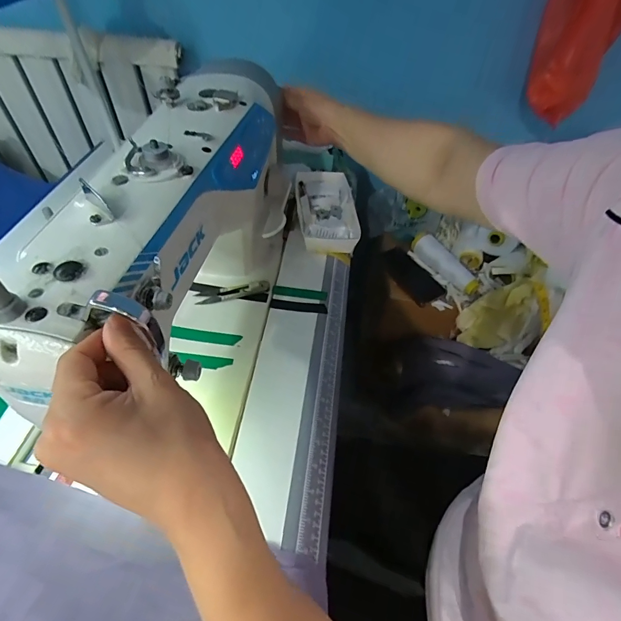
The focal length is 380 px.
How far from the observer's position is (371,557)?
579 millimetres

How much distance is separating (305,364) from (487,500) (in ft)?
0.753

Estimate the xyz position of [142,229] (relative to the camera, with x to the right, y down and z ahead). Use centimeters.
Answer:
(-12.2, -5.9, 27.5)

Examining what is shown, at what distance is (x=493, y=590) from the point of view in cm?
27.1

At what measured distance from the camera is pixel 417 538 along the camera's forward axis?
22.88 inches

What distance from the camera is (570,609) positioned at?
216 millimetres

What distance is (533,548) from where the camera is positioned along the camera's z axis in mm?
262

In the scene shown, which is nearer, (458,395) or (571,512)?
(571,512)

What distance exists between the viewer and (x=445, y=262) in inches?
32.09

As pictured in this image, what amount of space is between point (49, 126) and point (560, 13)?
100.4 cm

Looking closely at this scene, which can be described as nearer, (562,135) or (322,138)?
(322,138)

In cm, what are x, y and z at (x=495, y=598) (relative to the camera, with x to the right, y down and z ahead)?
(13.1, 20.3, 26.6)

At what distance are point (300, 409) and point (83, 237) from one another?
0.268m

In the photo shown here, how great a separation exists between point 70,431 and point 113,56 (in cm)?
82.2

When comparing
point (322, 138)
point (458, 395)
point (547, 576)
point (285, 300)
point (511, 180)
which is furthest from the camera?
point (458, 395)

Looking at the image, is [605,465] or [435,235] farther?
[435,235]

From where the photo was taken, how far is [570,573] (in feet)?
0.751

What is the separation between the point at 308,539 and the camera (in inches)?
13.71

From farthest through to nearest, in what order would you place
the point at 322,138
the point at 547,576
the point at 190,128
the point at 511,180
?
the point at 322,138, the point at 190,128, the point at 511,180, the point at 547,576

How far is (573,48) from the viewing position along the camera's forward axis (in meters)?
0.623

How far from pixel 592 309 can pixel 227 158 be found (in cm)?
33.6

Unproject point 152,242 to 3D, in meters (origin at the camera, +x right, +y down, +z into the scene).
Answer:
(-0.115, -0.049, 0.275)

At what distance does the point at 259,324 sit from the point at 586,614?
395 millimetres
